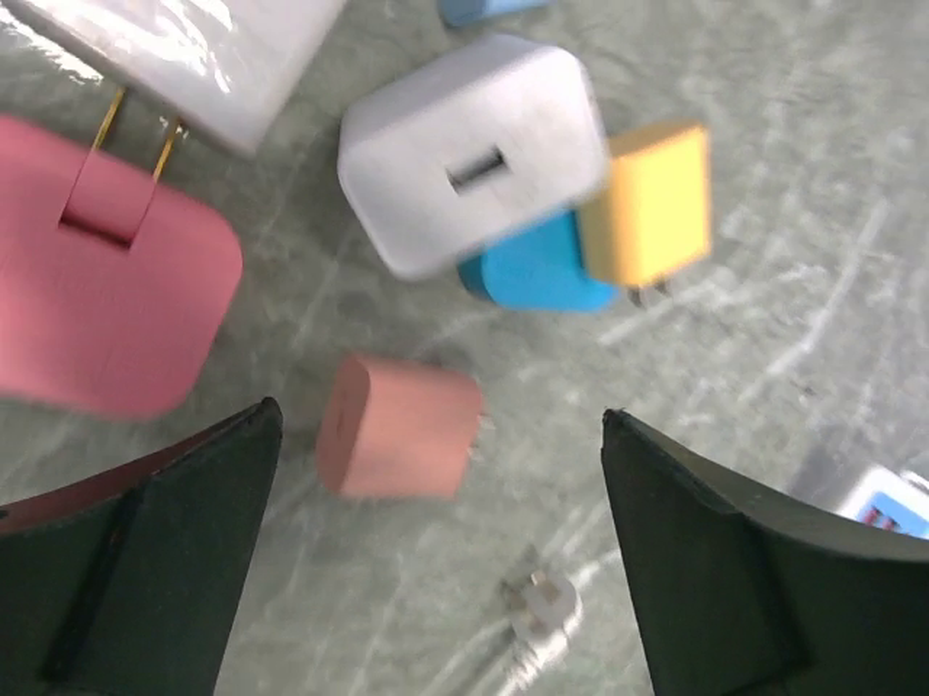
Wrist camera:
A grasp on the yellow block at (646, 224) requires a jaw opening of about 43 millimeters.
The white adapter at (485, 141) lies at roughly 115 millimeters from the camera.
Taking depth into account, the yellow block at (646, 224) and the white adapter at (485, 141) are 78 millimeters apart.
